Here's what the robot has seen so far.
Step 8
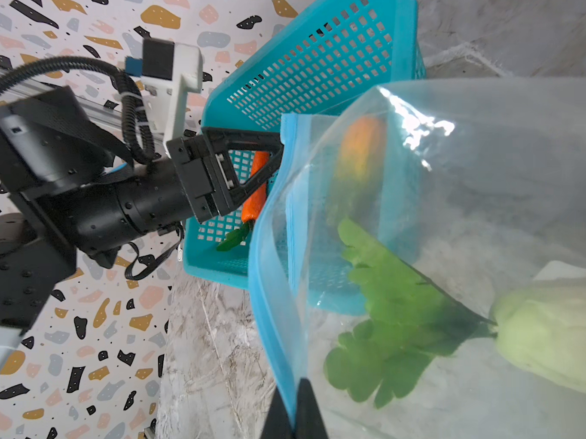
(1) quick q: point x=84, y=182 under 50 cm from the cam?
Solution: yes
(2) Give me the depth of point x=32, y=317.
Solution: 22.0 cm
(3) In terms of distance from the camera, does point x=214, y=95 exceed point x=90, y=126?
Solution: yes
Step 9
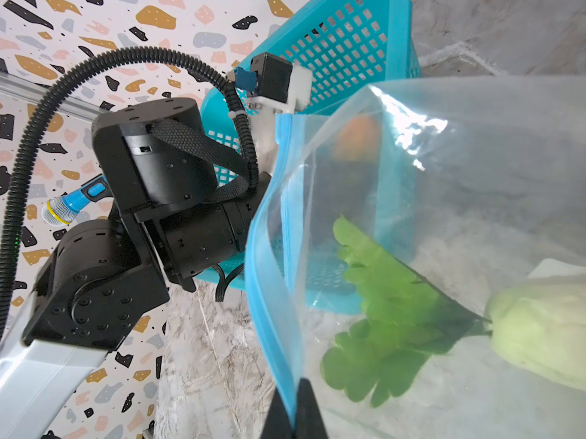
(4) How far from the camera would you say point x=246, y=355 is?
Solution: 44.2 cm
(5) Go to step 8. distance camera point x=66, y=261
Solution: 21.9 cm
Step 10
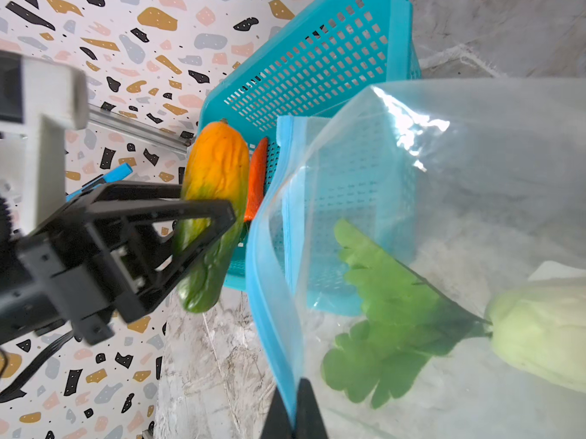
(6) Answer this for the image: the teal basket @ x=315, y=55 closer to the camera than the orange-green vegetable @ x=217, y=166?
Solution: no
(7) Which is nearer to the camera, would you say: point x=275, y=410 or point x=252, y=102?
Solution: point x=275, y=410
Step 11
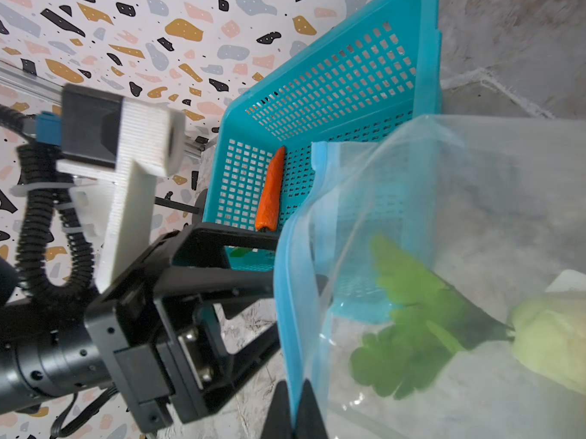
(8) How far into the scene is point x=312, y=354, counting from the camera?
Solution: 8.9 cm
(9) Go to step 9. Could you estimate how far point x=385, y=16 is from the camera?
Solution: 26.3 cm
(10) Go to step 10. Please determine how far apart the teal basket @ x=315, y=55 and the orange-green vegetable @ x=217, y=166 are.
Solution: 20.1 cm
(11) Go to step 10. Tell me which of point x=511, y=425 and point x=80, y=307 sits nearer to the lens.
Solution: point x=80, y=307
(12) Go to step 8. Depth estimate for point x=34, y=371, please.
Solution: 61.3 cm
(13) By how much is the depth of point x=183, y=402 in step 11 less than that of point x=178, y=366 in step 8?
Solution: 50.5 cm
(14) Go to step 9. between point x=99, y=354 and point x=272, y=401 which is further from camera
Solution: point x=99, y=354
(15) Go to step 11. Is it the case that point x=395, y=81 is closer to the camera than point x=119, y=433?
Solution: yes
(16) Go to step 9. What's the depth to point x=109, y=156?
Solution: 16.8 cm
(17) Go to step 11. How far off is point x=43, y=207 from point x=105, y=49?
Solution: 54.5 cm
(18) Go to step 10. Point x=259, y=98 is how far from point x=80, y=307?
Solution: 33.3 cm
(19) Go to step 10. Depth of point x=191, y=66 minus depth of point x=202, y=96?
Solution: -8.5 cm
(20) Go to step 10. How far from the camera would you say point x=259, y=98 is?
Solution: 40.7 cm
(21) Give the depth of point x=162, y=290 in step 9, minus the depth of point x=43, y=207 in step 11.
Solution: 6.1 cm
